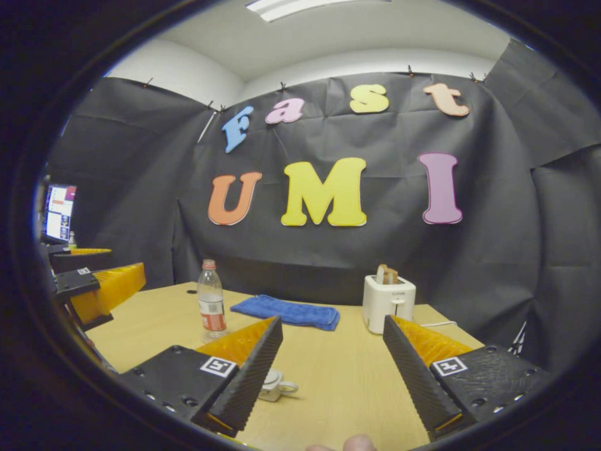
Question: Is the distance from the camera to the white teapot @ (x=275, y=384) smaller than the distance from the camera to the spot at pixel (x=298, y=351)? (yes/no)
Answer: Yes

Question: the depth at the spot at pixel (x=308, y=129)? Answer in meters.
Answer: It's 1.004 m away.

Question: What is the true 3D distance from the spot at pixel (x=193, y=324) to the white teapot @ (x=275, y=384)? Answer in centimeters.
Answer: 41.3 cm or so.

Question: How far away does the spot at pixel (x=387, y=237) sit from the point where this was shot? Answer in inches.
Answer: It's roughly 28.9 in from the lens.

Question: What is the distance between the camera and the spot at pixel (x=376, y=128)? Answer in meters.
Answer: Around 0.843 m.

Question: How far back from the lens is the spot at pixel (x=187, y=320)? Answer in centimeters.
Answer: Its depth is about 51.1 cm.

